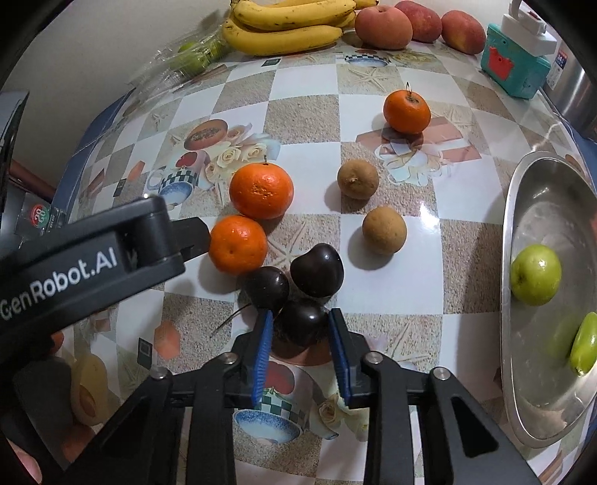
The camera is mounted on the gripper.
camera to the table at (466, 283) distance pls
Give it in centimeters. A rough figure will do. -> 11 centimeters
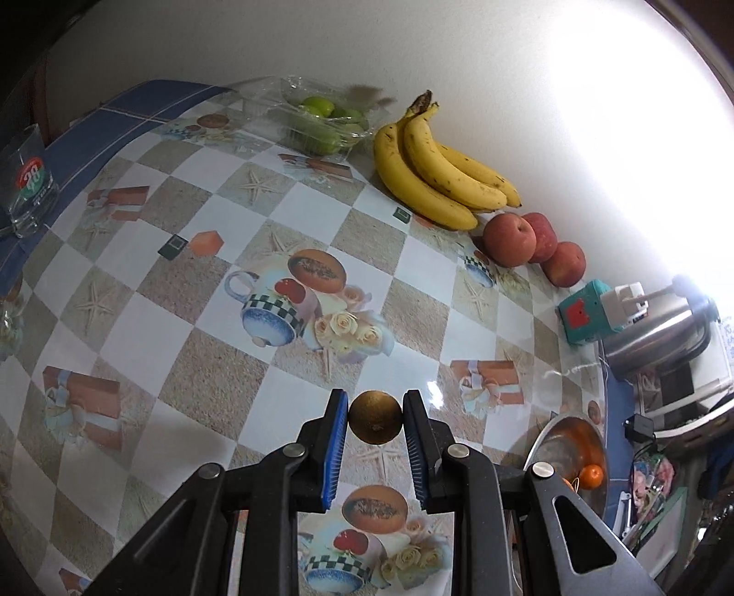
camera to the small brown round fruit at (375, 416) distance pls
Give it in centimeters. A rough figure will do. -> 11 centimeters
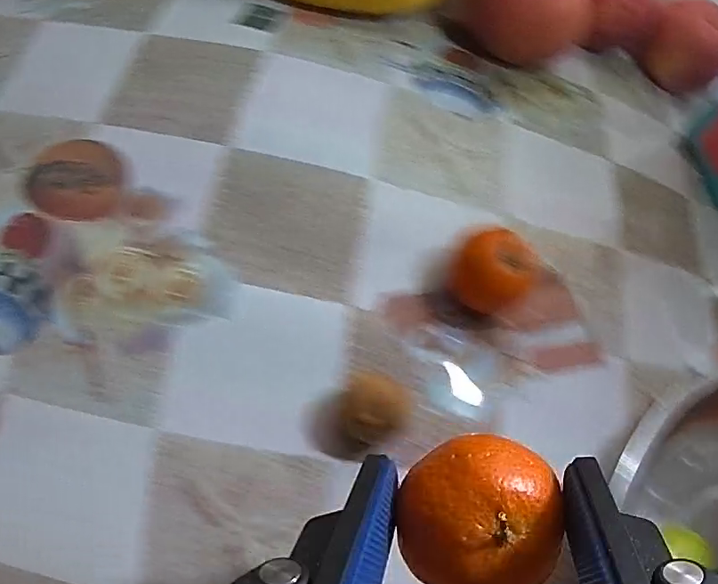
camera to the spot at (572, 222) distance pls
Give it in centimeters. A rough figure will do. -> 26 centimeters
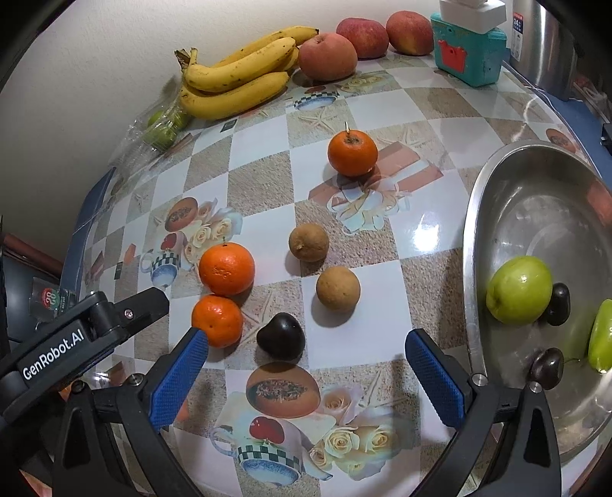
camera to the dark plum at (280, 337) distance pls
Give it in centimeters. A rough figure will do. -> 13 centimeters
